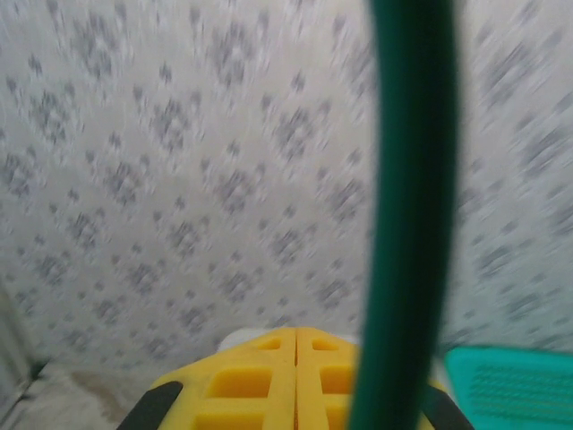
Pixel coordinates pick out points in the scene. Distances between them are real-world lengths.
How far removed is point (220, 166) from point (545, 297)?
40.6cm

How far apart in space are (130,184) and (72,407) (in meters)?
0.316

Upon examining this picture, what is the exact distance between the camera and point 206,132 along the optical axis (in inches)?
12.98

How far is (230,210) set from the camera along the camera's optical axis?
0.372m

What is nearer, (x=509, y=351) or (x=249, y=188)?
(x=249, y=188)

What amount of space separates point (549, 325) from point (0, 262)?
68.5cm

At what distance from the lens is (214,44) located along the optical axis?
0.291 meters

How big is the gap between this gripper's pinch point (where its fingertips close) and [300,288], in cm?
33.3

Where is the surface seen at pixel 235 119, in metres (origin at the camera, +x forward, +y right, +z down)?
(0.322, -0.050, -0.088)

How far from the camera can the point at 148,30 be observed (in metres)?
0.288

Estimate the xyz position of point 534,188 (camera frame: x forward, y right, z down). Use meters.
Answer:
(0.344, 0.241, -0.027)

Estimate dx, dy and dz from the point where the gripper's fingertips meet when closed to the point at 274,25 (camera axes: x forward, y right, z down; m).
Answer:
(0.189, -0.015, -0.188)

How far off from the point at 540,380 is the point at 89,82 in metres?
0.600

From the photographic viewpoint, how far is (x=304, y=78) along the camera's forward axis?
0.990 feet

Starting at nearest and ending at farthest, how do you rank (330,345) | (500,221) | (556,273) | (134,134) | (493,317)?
(330,345) → (134,134) → (500,221) → (556,273) → (493,317)

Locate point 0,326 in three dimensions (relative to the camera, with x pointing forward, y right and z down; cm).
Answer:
(45.2, -37.8, 14.4)

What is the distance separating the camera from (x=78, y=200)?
1.229 feet

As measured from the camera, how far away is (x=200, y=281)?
1.395 ft

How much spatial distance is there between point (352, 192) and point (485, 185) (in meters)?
0.131

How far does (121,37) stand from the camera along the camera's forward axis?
29.1 centimetres

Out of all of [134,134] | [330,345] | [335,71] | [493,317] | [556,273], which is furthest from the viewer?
[493,317]

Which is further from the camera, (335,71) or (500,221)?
(500,221)

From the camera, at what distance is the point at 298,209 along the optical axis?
36.7 cm

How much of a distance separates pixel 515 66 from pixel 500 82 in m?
0.015

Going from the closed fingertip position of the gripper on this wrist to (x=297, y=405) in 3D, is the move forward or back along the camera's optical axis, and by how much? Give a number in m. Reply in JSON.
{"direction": "back", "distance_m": 0.034}

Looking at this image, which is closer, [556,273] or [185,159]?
[185,159]

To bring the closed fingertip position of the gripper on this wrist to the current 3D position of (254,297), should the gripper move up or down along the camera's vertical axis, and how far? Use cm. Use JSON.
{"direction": "down", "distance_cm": 6.7}
